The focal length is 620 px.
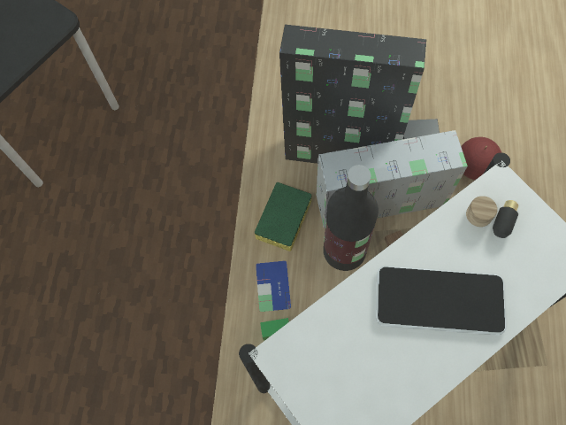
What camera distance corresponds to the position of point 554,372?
3.268 ft

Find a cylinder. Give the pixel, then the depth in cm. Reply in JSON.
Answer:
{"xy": [481, 211], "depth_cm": 74.5}

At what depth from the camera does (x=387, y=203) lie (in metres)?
1.05

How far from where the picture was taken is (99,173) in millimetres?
2125

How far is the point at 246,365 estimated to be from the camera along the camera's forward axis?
72.8 cm

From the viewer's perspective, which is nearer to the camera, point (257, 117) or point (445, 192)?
point (445, 192)

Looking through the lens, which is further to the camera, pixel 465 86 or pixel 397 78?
pixel 465 86

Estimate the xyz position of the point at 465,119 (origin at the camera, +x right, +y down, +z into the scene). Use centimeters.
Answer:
(34.9, -17.8, 117.9)

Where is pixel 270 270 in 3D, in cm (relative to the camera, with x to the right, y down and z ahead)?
(-2.2, 10.1, 107.4)

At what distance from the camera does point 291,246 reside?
1.07m

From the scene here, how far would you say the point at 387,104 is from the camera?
0.93 meters

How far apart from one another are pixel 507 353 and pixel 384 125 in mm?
423

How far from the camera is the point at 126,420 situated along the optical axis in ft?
5.94

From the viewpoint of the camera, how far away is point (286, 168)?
3.772ft

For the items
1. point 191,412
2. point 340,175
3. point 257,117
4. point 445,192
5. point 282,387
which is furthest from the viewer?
point 191,412

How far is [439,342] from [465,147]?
48.3 cm

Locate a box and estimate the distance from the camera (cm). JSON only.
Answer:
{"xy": [397, 173], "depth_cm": 96.3}

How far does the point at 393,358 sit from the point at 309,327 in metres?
0.10

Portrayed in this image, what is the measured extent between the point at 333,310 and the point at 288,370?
0.09 meters
